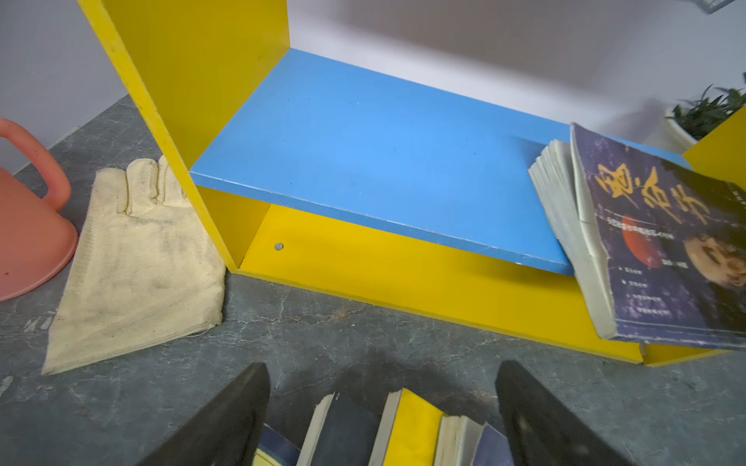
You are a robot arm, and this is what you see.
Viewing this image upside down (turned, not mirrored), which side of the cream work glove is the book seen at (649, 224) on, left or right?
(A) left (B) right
(A)
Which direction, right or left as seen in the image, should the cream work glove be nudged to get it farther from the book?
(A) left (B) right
(A)
